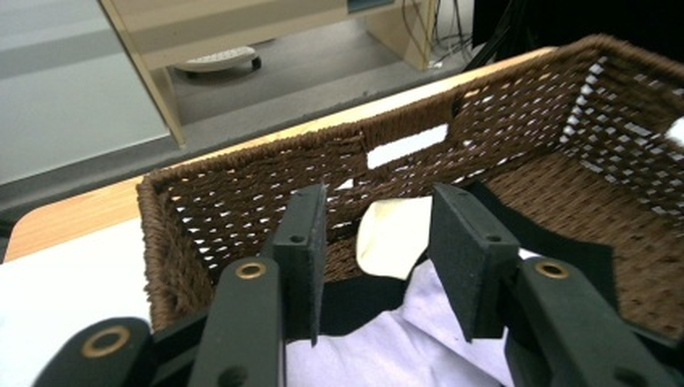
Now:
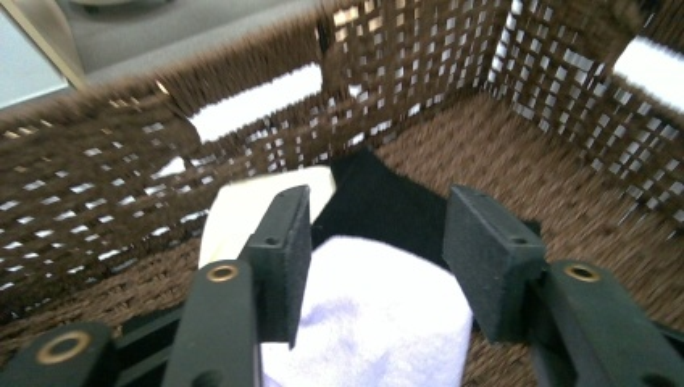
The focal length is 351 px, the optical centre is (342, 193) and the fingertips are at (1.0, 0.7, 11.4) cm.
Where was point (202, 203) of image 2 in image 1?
[354, 214]
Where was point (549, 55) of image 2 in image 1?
[614, 125]
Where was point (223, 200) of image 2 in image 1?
[372, 212]
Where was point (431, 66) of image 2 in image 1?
[520, 131]
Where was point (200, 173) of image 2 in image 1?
[362, 190]
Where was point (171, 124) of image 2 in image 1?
[357, 155]
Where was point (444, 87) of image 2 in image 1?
[526, 146]
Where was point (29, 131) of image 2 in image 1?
[291, 151]
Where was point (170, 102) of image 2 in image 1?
[363, 140]
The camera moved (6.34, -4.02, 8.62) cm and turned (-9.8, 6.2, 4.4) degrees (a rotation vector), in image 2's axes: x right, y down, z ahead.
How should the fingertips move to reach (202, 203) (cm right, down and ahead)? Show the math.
In image 1: (354, 214)
Lens distortion: small
Corrected for the turn = (354, 214) rotated by (9.8, -6.2, -4.4) degrees = (315, 154)
Parallax in x = 315 - 202 = 113 px
Pixels from centre = 315 - 342 = -27 px
Depth = (focal length * move right - pixels from centre * move ahead) / parallax = (351 * 6.34 - (-27) * 8.62) / 113 = (2225.34 - (-232.74)) / 113 = 2458.08 / 113 = 21.8 cm
Right of the camera = (x - centre x) * depth / focal length = (202 - 342) * 21.8 / 351 = -8.7 cm
Down from the camera = (y - centre y) * depth / focal length = (203 - 193) * 21.8 / 351 = 0.6 cm
Offset = (right, down, depth) - fingertips = (-8.7, 0.6, 21.8) - (1.0, 0.7, 11.4) = (-9.7, -0.1, 10.4) cm
Between the fingers? no
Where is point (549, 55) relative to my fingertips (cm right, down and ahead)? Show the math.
In image 1: (614, 125)
Lens distortion: small, but the parallax is too slight for a reliable depth
Estimated depth: about 23.4 cm
Right of the camera = (x - centre x) * depth / focal length = (549 - 342) * 23.4 / 351 = 13.8 cm
Down from the camera = (y - centre y) * depth / focal length = (55 - 193) * 23.4 / 351 = -9.2 cm
Offset = (right, down, depth) - fingertips = (13.8, -9.2, 23.4) - (1.0, 0.7, 11.4) = (12.8, -9.9, 12.0) cm
Between the fingers? no
